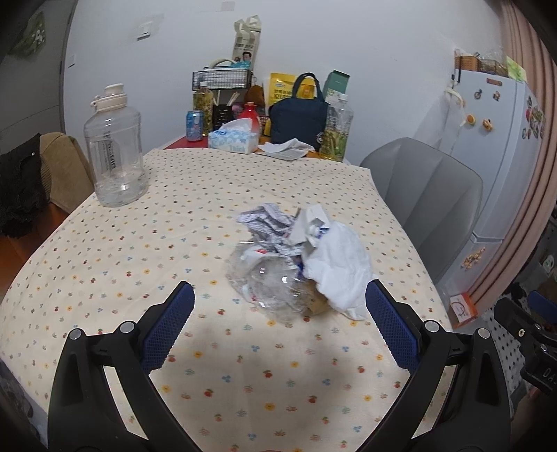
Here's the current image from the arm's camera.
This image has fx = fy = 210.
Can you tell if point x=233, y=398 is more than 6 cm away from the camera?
yes
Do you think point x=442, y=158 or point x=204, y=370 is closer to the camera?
That's point x=204, y=370.
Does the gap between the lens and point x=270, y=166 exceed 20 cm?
yes
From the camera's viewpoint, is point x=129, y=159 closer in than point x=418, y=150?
yes
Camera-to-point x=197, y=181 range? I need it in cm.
I'd estimate 43.3 cm.
